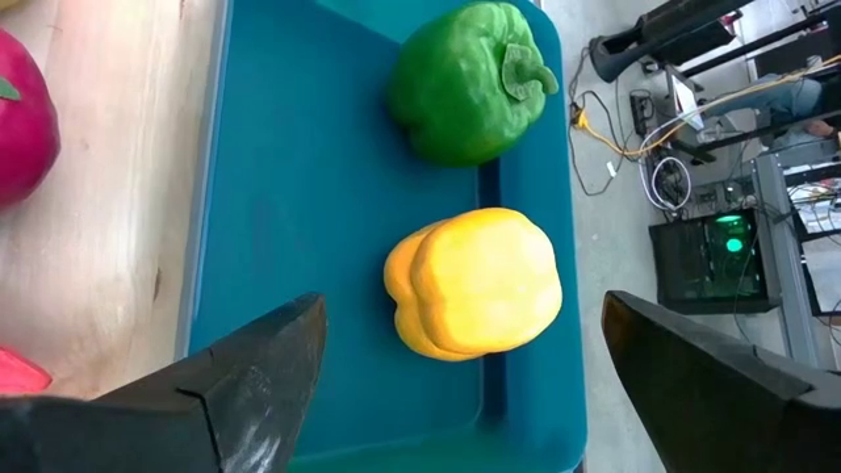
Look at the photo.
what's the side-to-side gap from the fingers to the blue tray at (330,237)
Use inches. left: 2.4 inches
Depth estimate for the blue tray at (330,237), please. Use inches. 8.6 inches
